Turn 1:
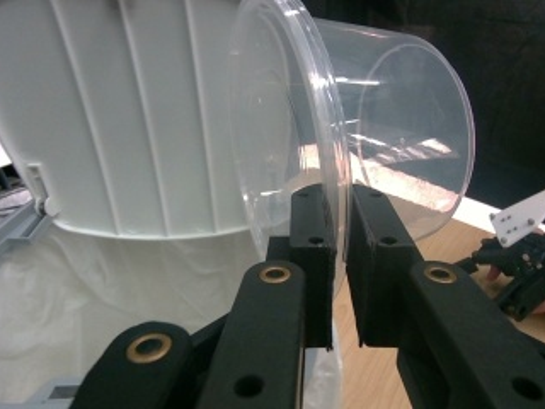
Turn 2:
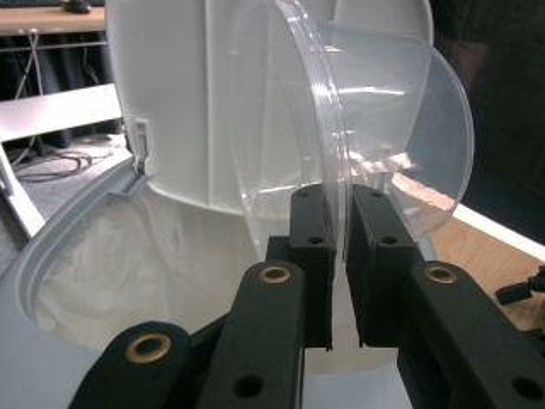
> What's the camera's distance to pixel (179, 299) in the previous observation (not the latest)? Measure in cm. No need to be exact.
33 cm
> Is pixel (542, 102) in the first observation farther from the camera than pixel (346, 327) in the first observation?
yes
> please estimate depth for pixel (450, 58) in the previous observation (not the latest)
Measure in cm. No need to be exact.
120 cm
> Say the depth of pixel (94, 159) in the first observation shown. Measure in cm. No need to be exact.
23 cm
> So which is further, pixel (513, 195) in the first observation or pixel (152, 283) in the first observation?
pixel (513, 195) in the first observation
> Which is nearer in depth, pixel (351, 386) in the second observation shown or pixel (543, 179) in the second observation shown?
pixel (351, 386) in the second observation shown
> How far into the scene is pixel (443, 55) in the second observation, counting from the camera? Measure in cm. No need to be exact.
127 cm
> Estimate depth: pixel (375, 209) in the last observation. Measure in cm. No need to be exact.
9 cm
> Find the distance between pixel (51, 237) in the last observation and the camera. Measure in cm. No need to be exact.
18 cm
